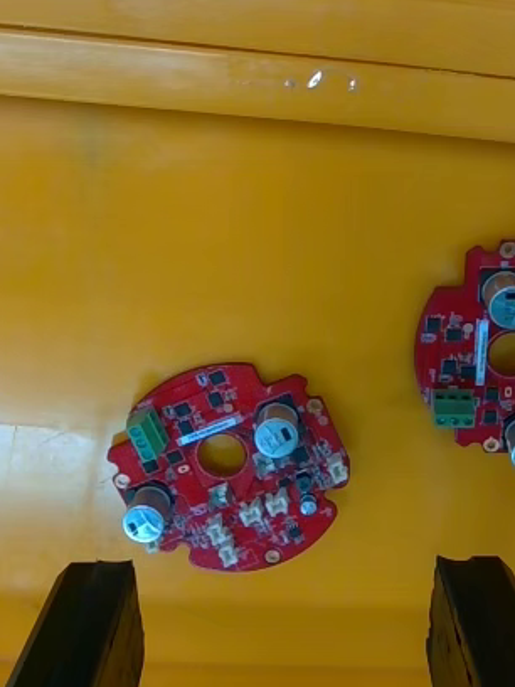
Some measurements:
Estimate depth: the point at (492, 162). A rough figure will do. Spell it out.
two hundred twenty-two millimetres
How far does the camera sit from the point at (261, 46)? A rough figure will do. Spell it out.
one hundred forty-seven millimetres
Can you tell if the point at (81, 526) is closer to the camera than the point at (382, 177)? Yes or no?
no
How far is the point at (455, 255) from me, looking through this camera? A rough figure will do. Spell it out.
two hundred thirty-eight millimetres
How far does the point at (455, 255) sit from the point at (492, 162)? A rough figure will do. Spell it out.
thirty-six millimetres
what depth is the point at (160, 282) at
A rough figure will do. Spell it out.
two hundred forty-four millimetres
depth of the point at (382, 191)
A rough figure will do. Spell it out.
two hundred twenty-seven millimetres
